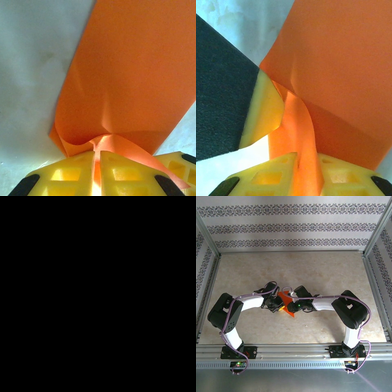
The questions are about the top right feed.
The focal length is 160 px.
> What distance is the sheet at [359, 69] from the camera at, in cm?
Around 8.5 cm.
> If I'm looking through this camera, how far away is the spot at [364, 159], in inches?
Around 3.1 in.
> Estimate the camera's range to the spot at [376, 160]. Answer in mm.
Around 76 mm.
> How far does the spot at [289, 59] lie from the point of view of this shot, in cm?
Around 10.9 cm.
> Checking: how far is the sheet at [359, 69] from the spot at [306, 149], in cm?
Around 5.4 cm.
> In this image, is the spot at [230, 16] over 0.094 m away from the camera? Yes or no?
Yes.
